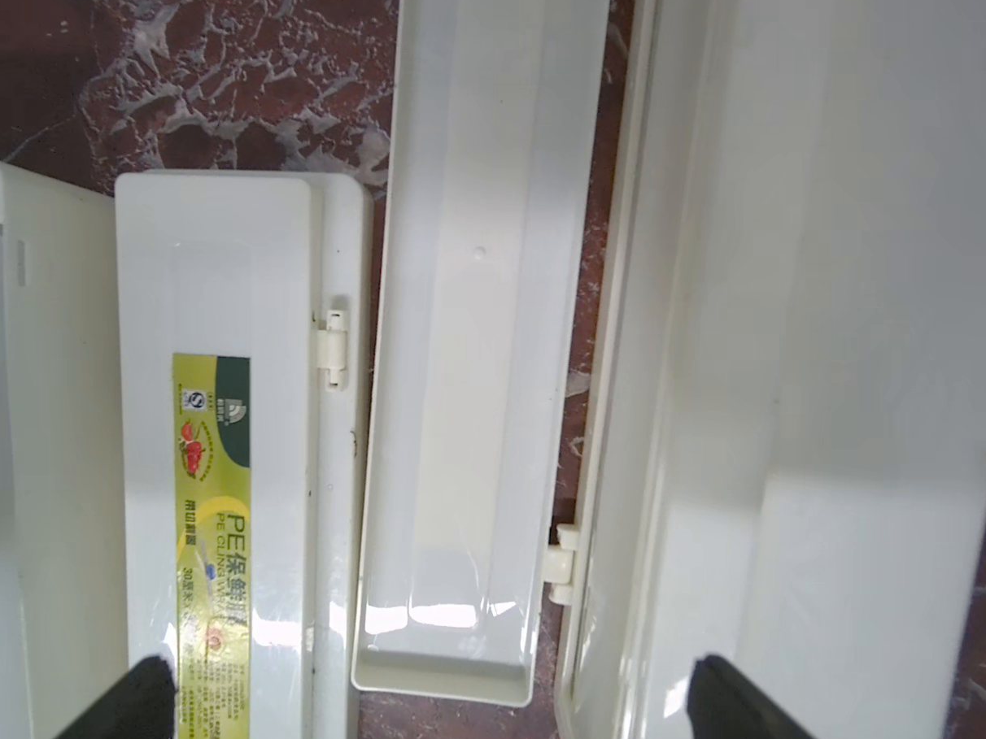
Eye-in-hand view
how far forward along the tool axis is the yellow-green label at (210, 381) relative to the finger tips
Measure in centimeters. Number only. 11.9
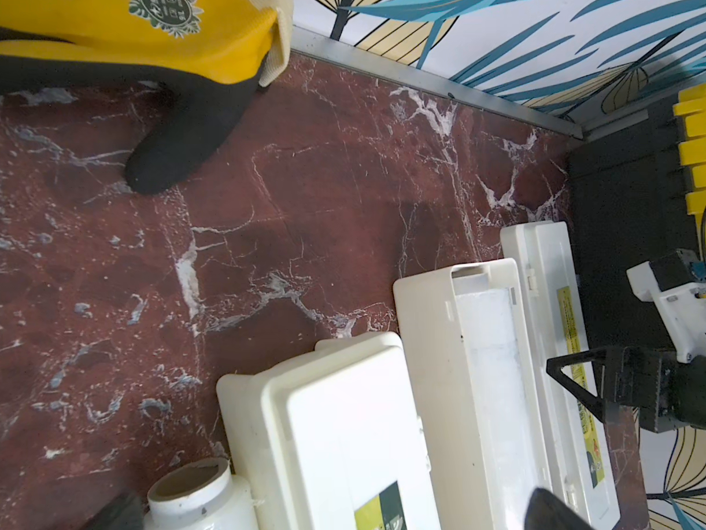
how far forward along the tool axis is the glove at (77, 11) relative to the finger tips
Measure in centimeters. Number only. 17.4
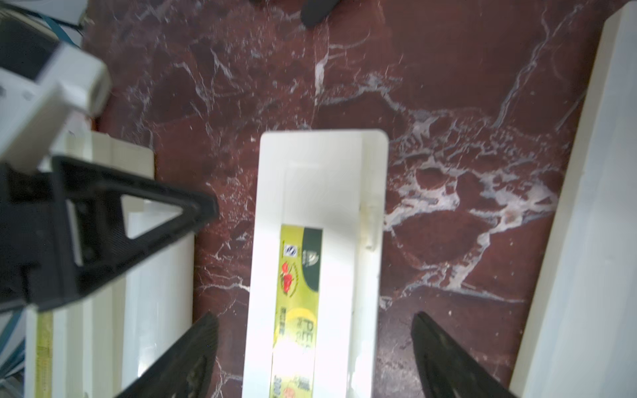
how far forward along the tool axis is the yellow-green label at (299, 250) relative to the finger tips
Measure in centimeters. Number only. 5.9
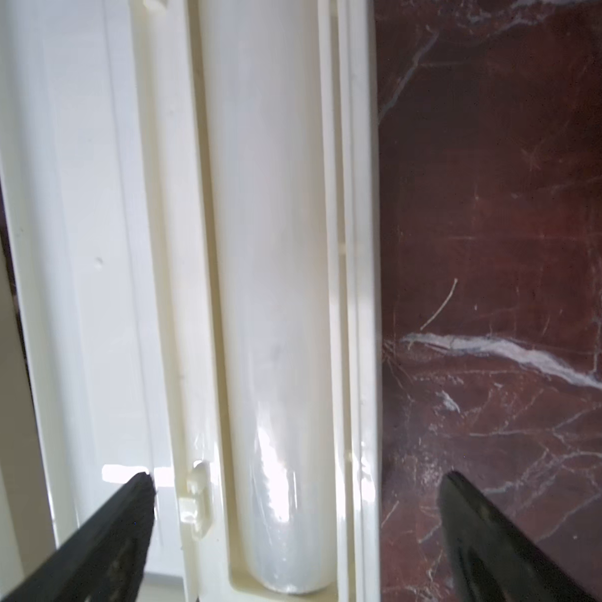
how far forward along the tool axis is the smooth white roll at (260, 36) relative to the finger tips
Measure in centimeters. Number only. 7.6
